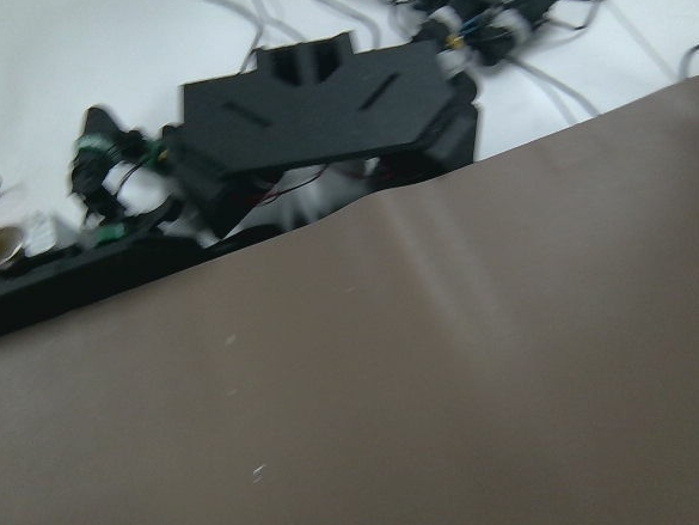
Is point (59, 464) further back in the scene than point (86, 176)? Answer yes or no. no
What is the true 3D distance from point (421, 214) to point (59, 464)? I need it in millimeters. approx. 346 millimetres
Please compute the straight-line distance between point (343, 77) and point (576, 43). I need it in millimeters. approx. 296 millimetres
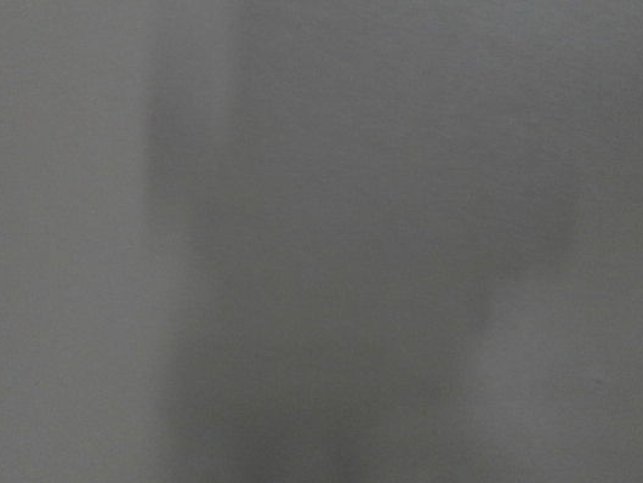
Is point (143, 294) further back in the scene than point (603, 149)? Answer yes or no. yes
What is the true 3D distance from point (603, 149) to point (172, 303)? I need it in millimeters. approx. 177 millimetres
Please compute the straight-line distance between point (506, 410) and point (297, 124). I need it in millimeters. approx. 138 millimetres
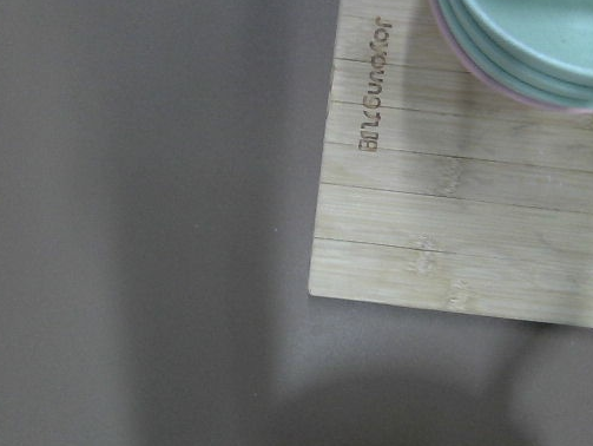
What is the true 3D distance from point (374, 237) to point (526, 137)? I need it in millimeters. approx. 98 millimetres
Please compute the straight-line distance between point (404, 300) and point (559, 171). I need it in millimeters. approx. 109 millimetres
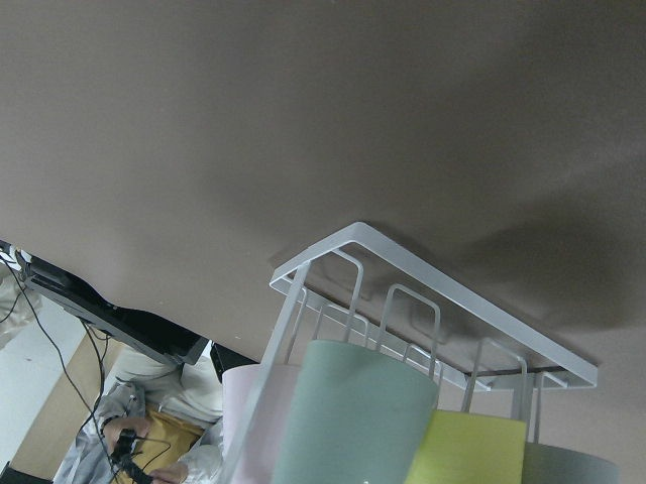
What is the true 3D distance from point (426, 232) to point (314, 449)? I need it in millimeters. approx. 130 millimetres
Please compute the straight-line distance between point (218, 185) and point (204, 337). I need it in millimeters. approx. 413 millimetres
